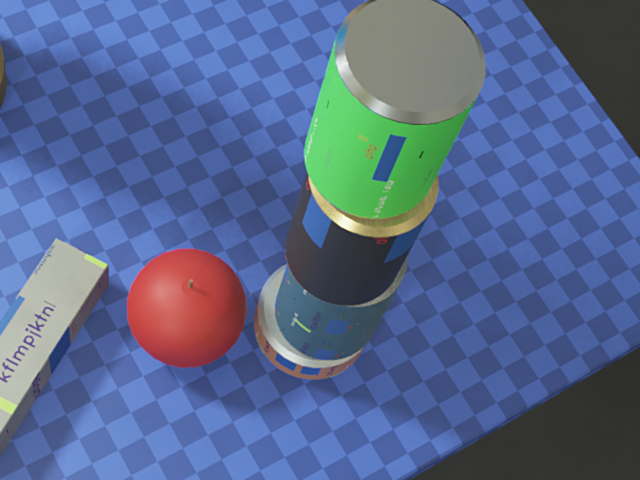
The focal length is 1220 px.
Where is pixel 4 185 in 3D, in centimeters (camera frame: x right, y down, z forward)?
(-23.8, -4.1, 91.7)

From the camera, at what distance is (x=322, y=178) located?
0.647 meters

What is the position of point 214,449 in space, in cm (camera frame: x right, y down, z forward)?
(-7.4, 14.7, 85.6)

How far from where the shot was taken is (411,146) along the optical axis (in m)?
0.587

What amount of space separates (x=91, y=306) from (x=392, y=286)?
0.235m

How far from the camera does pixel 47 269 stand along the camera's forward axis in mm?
853

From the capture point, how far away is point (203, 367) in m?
0.881

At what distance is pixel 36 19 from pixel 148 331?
0.308 metres

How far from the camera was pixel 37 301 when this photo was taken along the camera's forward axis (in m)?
0.842

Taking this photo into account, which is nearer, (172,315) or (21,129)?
(172,315)

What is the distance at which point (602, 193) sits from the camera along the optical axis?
0.995 meters

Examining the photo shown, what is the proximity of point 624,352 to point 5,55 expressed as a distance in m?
0.539

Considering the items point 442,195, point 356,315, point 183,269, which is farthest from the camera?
point 442,195

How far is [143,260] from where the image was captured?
35.76 inches

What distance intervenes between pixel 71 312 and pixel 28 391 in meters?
0.062

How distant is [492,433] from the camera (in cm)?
154.7

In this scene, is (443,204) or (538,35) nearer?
(443,204)
